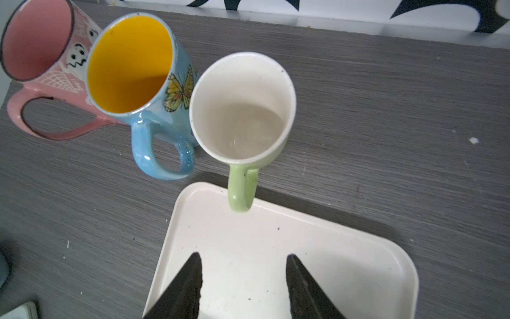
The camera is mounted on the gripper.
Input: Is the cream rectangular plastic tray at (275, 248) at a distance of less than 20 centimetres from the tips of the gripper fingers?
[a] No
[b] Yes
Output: b
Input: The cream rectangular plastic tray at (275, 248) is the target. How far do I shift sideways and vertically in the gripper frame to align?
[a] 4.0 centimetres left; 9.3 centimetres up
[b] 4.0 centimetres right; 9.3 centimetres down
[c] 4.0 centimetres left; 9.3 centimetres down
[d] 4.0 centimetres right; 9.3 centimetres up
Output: b
